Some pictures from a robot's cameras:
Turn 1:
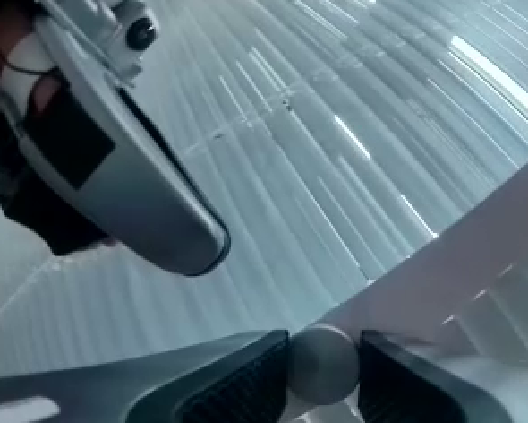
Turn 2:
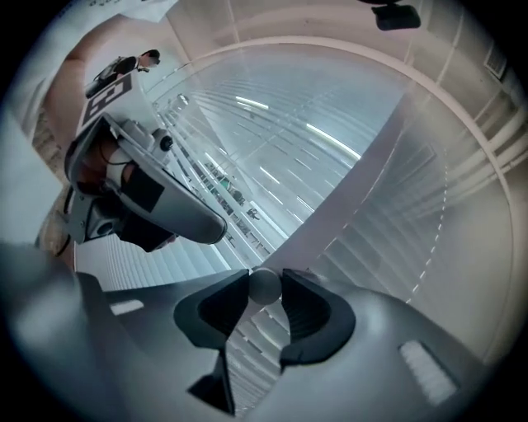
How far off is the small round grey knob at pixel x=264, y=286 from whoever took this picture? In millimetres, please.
103

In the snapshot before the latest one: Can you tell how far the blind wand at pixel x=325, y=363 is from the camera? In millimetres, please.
102

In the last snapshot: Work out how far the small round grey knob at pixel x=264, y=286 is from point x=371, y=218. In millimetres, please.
159

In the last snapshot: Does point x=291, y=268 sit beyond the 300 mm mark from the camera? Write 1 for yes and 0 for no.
0

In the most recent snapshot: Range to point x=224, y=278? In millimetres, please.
80

